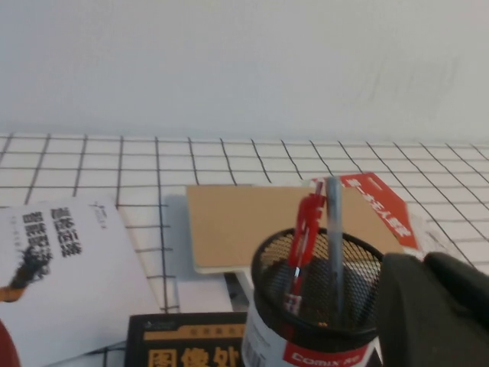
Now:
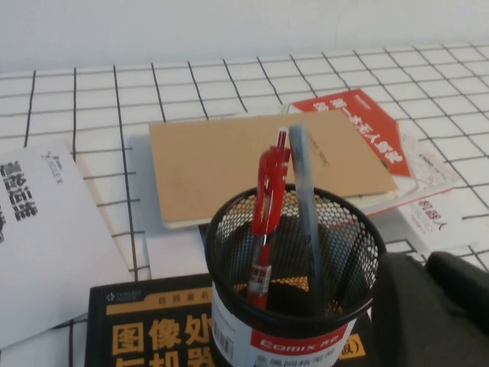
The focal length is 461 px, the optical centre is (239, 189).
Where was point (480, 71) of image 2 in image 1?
[481, 168]
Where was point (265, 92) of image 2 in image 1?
[288, 169]
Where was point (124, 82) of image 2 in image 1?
[164, 151]
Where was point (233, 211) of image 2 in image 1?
[274, 245]
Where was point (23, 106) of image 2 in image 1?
[74, 163]
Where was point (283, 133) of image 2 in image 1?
[320, 183]
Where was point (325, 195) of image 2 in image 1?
[351, 239]
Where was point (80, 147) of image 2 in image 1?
[123, 200]
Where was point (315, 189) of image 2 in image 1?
[344, 234]
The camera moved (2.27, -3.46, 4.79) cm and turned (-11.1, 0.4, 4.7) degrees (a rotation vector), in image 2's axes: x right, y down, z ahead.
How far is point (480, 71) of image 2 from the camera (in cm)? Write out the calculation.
Match in image 1: (481, 168)
Lens distortion: small
Without the rotation = (481, 168) rotated by (11.1, -0.4, -4.7) degrees = (478, 56)
Disparity in y = 56 - 71 = -15 px
Pixels from centre = 56 - 189 = -133 px
Depth = (focal length · move down - pixels from centre · move ahead) / disparity = (461 · (-3.46) - (-133) · 4.79) / (-15) = (-1595.06 - (-637.07)) / (-15) = -957.99 / (-15) = 63.9 cm
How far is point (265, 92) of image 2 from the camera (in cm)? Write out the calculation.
Match in image 1: (288, 169)
Lens distortion: small
Without the rotation = (288, 169) rotated by (11.1, -0.4, -4.7) degrees = (281, 74)
Disparity in y = 74 - 92 = -18 px
Pixels from centre = 74 - 189 = -115 px
Depth = (focal length · move down - pixels from centre · move ahead) / disparity = (461 · (-3.46) - (-115) · 4.79) / (-18) = (-1595.06 - (-550.85)) / (-18) = -1044.21 / (-18) = 58.0 cm
